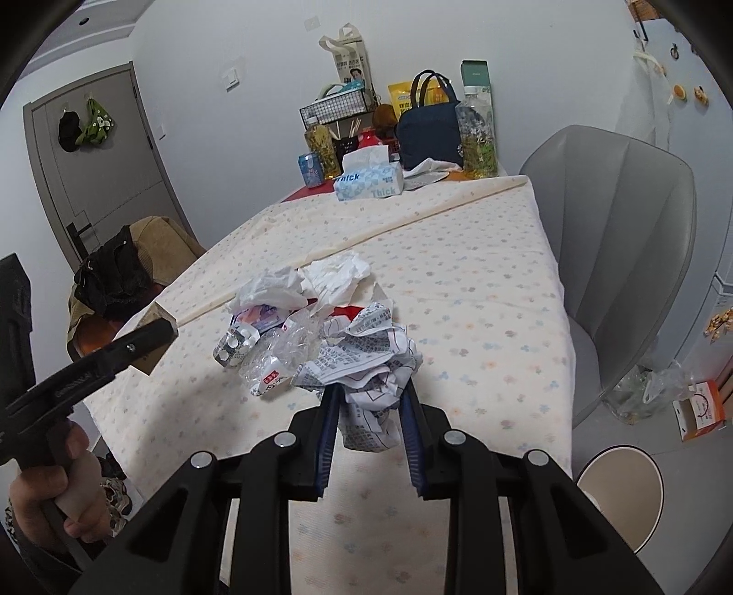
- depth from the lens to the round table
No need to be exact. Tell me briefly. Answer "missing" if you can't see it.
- missing
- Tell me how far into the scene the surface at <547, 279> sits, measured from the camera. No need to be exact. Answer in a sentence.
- From the viewpoint of this photo, the surface at <547, 279> is 266 mm away.
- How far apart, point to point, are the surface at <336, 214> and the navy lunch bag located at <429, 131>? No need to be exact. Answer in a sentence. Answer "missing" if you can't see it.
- The vector from the surface at <336, 214> to the navy lunch bag located at <429, 131> has a length of 373 mm.
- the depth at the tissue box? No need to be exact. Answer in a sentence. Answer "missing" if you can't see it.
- In camera coordinates, the tissue box has a depth of 532 mm.
